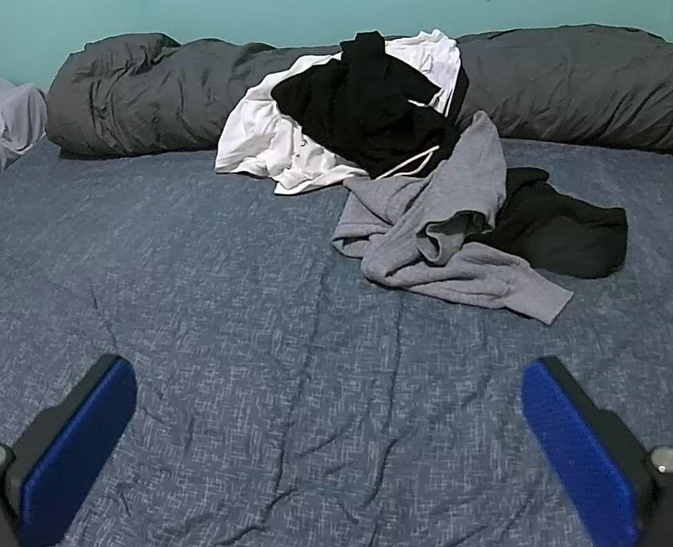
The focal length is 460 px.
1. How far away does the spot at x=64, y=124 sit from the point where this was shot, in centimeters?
95.5 centimeters
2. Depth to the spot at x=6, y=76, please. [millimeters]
1327 millimeters
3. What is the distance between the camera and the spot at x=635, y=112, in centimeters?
78.0 centimeters
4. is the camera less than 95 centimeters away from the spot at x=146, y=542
yes
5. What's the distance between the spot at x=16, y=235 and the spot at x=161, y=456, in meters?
0.654 meters
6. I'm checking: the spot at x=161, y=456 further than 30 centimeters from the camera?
yes
